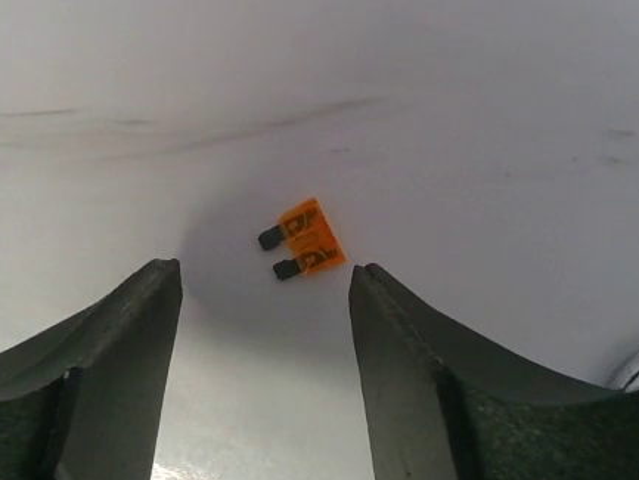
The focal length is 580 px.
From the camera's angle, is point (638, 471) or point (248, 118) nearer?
point (638, 471)

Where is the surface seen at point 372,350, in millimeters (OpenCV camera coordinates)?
(11, 23, 125)

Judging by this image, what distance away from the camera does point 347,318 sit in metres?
0.162

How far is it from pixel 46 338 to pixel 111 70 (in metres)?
0.082

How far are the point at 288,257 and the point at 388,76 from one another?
0.055 m

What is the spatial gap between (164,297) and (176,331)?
0.029 metres

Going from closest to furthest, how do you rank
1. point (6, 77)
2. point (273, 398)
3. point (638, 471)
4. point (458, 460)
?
point (638, 471), point (458, 460), point (6, 77), point (273, 398)

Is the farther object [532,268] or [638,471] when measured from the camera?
[532,268]

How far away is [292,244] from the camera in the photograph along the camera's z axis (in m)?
0.156

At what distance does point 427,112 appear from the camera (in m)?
0.156

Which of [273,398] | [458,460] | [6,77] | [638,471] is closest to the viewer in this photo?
[638,471]

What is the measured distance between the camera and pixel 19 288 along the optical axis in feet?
0.492

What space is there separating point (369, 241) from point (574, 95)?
68 mm

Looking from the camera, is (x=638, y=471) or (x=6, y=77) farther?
(x=6, y=77)

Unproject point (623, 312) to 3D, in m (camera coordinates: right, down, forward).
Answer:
(0.086, 0.020, 0.172)

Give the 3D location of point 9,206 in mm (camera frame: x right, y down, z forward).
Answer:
(-82, -9, 146)

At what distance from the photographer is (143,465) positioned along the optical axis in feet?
0.365

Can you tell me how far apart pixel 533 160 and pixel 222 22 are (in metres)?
0.091

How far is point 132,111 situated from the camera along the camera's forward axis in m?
0.146

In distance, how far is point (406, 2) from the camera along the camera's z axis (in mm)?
150

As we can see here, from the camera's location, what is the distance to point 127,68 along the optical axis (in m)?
0.144

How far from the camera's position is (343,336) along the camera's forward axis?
0.534 ft

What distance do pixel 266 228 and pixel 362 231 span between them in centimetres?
2.6
